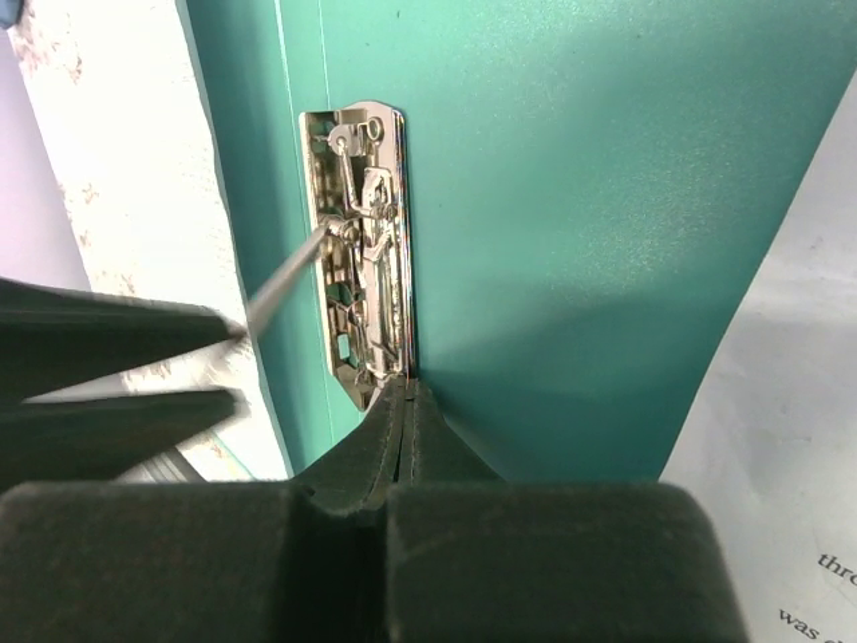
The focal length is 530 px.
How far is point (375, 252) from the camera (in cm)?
13.7
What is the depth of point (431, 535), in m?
0.032
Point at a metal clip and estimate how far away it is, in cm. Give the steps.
Pixel: (352, 146)
Endpoints: (350, 105), (374, 391)
Size in the image = √((374 − 350)² + (391 − 105)²) = 287 px
Actual size ≈ 7.7 cm
Depth = focal length × actual size / size in the image = 530 × 7.7 / 287 = 14.2 cm
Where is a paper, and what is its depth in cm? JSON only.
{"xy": [766, 448], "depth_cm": 8.2}
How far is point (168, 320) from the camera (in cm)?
12.4
